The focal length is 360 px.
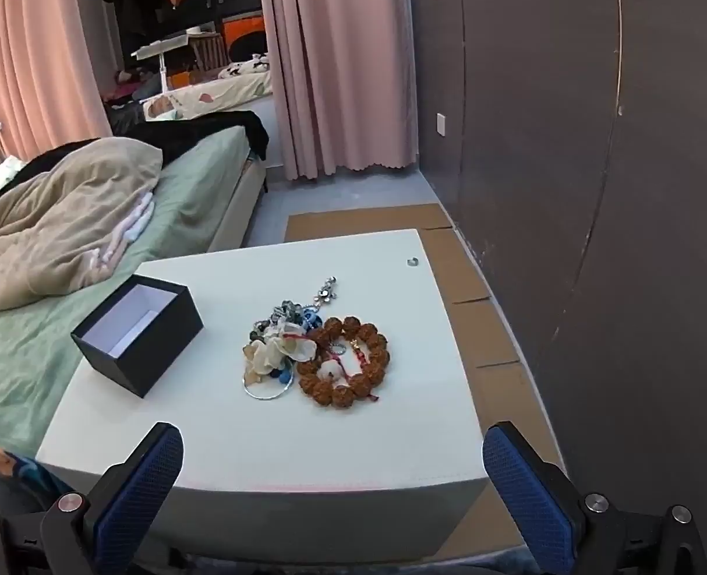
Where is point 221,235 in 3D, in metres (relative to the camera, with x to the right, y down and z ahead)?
(-0.383, -0.159, 0.998)

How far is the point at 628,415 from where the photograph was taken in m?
0.43

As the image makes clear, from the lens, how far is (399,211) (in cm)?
154.1

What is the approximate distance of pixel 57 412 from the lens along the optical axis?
28.5 cm

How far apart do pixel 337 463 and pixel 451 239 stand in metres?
1.19

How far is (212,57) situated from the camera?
203.7 cm

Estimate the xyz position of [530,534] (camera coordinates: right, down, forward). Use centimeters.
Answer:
(4.7, 6.1, 6.7)

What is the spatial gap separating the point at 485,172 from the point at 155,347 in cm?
101.6

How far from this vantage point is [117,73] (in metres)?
1.96

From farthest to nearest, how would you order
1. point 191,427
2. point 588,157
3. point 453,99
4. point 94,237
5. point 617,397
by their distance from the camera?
1. point 453,99
2. point 94,237
3. point 588,157
4. point 617,397
5. point 191,427

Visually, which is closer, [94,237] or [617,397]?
[617,397]

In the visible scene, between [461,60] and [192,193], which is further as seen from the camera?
[461,60]

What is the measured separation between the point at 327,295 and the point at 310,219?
1192 millimetres

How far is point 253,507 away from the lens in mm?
253

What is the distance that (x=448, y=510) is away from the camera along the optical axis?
27.0cm

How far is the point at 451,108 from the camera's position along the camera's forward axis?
121.2cm

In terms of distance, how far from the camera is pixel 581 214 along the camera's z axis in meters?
0.57

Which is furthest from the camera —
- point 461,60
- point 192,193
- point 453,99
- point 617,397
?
point 453,99

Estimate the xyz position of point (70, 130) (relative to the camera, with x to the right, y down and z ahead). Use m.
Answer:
(-1.633, -0.996, 1.484)

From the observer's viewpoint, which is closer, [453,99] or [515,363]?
[515,363]

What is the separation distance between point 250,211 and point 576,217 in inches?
45.91

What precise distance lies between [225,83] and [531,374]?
6.140ft

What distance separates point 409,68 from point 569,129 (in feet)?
4.13
